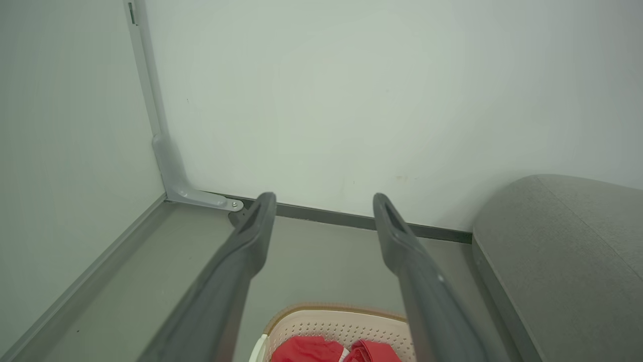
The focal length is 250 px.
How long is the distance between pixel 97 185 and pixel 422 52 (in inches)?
27.67

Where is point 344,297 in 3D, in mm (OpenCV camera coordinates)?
(52, 263, 601)

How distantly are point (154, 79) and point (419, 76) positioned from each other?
0.601 meters

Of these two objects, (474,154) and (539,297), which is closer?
(539,297)

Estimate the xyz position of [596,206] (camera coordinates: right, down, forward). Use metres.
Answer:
(0.550, 0.030, 0.462)

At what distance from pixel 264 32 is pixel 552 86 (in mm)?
639

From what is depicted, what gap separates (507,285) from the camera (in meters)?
0.551

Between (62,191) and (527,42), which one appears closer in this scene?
(62,191)

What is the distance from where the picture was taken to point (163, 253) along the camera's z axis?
0.601 meters

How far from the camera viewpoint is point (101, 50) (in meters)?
0.408

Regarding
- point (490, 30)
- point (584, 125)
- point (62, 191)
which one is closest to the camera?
point (62, 191)

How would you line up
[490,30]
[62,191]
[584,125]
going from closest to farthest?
1. [62,191]
2. [490,30]
3. [584,125]

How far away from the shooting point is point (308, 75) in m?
0.538

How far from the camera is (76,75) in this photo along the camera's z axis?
37.1 centimetres

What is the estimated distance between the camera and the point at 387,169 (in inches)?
26.25

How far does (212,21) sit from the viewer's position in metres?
0.483

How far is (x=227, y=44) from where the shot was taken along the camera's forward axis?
19.98 inches

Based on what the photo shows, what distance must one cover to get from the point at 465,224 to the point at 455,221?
3.8 centimetres

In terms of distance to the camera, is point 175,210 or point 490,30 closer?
point 490,30

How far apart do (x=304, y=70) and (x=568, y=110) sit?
0.628m

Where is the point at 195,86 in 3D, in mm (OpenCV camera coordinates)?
(-302, -247, 559)

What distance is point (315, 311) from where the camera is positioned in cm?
41.5

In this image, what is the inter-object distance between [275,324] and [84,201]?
416mm
